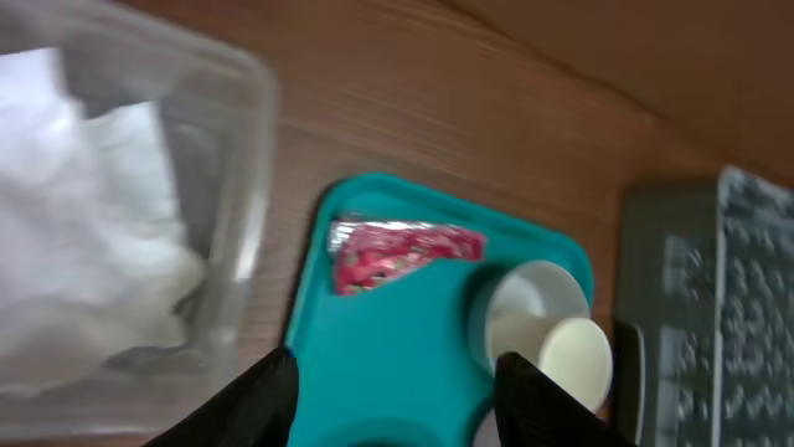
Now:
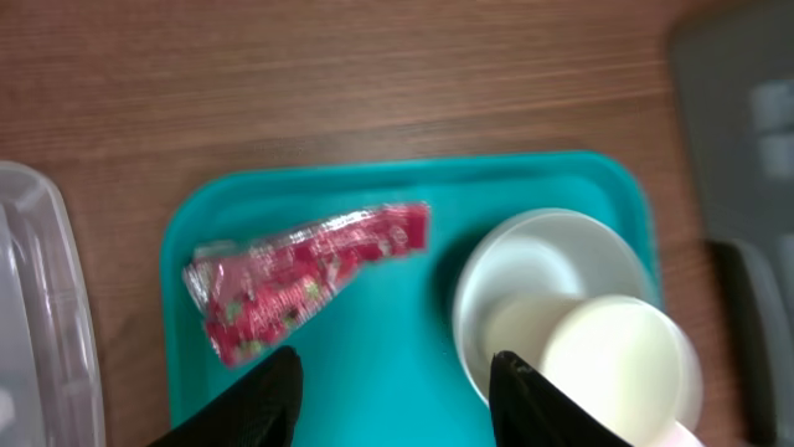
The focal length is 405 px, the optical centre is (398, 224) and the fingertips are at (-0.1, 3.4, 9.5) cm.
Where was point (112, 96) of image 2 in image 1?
[308, 90]
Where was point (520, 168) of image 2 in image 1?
[532, 234]
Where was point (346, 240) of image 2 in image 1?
[435, 240]
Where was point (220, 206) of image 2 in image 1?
[364, 190]
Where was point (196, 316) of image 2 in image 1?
[325, 255]
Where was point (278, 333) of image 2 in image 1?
[370, 284]
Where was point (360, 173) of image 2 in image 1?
[446, 201]
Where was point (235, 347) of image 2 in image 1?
[345, 283]
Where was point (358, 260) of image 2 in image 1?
[437, 255]
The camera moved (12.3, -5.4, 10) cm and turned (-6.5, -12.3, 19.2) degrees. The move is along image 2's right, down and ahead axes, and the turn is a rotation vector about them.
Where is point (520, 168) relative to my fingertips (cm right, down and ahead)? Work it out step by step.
Match in image 1: (532, 234)
Lens distortion: small
Corrected for the turn = (532, 234) rotated by (6.5, 12.3, -19.2) degrees = (625, 122)
Shift in x = 625 - 520 = 105 px
Pixels from centre = 625 - 398 = 227 px
Depth = (focal length * move right - pixels from centre * move ahead) / shift = (405 * 12.3 - 227 * 10) / 105 = (4981.5 - 2270) / 105 = 2711.5 / 105 = 25.8 cm
Right of the camera = (x - centre x) * depth / focal length = (520 - 398) * 25.8 / 405 = 7.8 cm
Down from the camera = (y - centre y) * depth / focal length = (168 - 224) * 25.8 / 405 = -3.6 cm
Offset = (right, down, depth) - fingertips = (7.8, -3.6, 25.8) - (-0.1, 3.4, 9.5) = (7.9, -7.0, 16.3) cm
Between the fingers? no
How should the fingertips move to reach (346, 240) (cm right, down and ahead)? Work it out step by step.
Match in image 1: (435, 240)
Lens distortion: small
Corrected for the turn = (435, 240) rotated by (6.5, 12.3, -19.2) degrees = (520, 166)
Shift in x = 520 - 346 = 174 px
Pixels from centre = 520 - 398 = 122 px
Depth = (focal length * move right - pixels from centre * move ahead) / shift = (405 * 12.3 - 122 * 10) / 174 = (4981.5 - 1220) / 174 = 3761.5 / 174 = 21.6 cm
Right of the camera = (x - centre x) * depth / focal length = (346 - 398) * 21.6 / 405 = -2.8 cm
Down from the camera = (y - centre y) * depth / focal length = (240 - 224) * 21.6 / 405 = 0.9 cm
Offset = (right, down, depth) - fingertips = (-2.8, 0.9, 21.6) - (-0.1, 3.4, 9.5) = (-2.7, -2.5, 12.1) cm
Between the fingers? no
